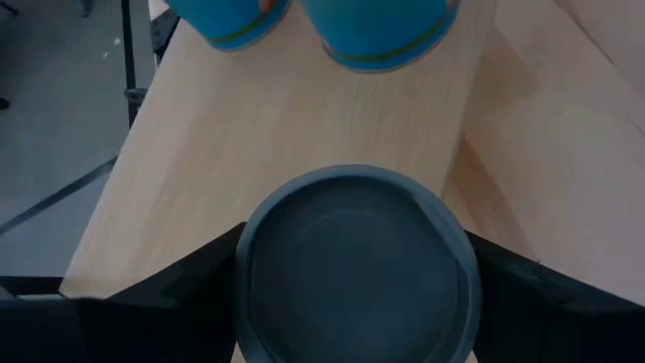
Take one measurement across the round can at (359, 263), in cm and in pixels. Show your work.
Physical size ≈ 5.9 cm
Edge pixels: (236, 263), (477, 263)
Apparent size = 477 - 236 = 241 px
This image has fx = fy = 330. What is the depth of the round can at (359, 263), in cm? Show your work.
Distance = focal length × physical size / apparent size = 330 × 5.9 / 241 = 8.1 cm
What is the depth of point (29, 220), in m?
1.90
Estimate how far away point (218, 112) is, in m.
0.18
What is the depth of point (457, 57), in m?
0.13
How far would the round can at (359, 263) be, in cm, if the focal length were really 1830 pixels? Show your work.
Distance = focal length × physical size / apparent size = 1830 × 5.9 / 241 = 44.8 cm
